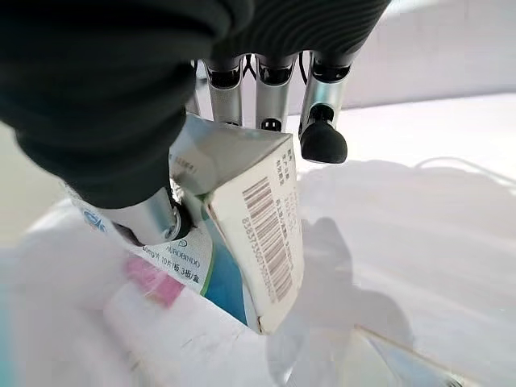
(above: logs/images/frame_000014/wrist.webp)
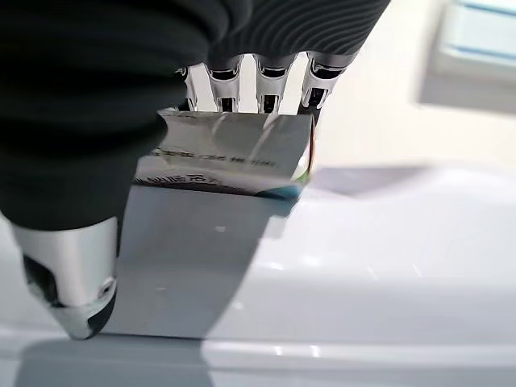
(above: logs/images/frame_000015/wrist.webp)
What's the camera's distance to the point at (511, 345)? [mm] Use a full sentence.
The image puts the point at (511, 345) at a depth of 113 millimetres.
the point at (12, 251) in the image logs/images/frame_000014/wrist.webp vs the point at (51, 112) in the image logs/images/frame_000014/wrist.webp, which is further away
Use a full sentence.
Depth comparison of the point at (12, 251) in the image logs/images/frame_000014/wrist.webp and the point at (51, 112) in the image logs/images/frame_000014/wrist.webp: the farther is the point at (12, 251) in the image logs/images/frame_000014/wrist.webp.
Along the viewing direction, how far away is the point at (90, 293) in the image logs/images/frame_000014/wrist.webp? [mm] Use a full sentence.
The distance from the camera to the point at (90, 293) in the image logs/images/frame_000014/wrist.webp is 248 millimetres.
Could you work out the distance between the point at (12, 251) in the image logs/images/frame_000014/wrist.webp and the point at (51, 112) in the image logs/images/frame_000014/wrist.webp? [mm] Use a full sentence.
The point at (12, 251) in the image logs/images/frame_000014/wrist.webp and the point at (51, 112) in the image logs/images/frame_000014/wrist.webp sit about 250 millimetres from each other.
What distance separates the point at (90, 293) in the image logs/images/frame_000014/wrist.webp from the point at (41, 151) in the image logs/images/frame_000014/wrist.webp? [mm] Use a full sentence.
The distance separating the point at (90, 293) in the image logs/images/frame_000014/wrist.webp and the point at (41, 151) in the image logs/images/frame_000014/wrist.webp is roughly 262 millimetres.
